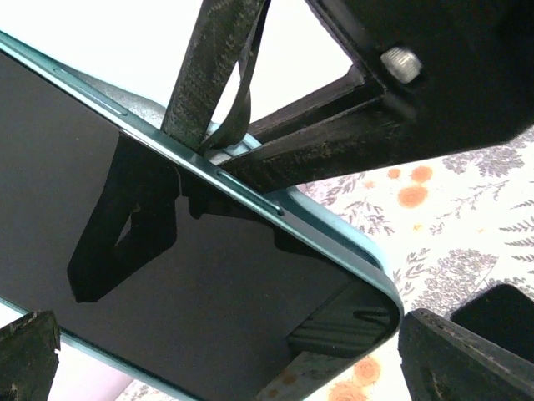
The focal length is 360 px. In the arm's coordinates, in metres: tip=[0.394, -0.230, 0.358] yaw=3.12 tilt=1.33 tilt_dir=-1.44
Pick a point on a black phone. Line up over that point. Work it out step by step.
Black phone: at (31, 190)
Going straight down, the gripper lands at: (231, 333)
Offset right in the picture ≈ -0.021 m
Offset up in the picture ≈ 0.017 m
Picture right, in the arm's axes = (cos(yaw), sin(yaw)) = (cos(3.12), sin(3.12)) = (-1.000, 0.022)
Picture up, in the arm's axes = (-sin(yaw), cos(yaw)) = (-0.022, -1.000)
Move = offset right * picture right + offset up * picture up = -0.021 * (-1.000, 0.022) + 0.017 * (-0.022, -1.000) = (0.021, -0.017) m
New position = tip + move = (0.394, -0.230) + (0.021, -0.017) = (0.415, -0.247) m
Length of the move = sqrt(0.021^2 + (-0.017)^2) = 0.027 m
Already lined up (within 0.02 m)? 0.027 >= 0.02, so no
